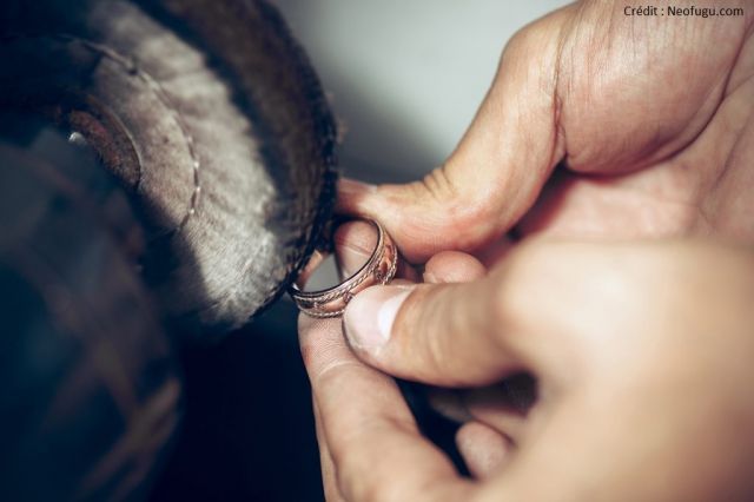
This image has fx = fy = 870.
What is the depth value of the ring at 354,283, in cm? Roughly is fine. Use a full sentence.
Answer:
The z-distance from the camera to the ring at 354,283 is 15 cm.
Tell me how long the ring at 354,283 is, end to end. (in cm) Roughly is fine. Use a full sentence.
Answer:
The maximum extent of the ring at 354,283 is roughly 2 cm.
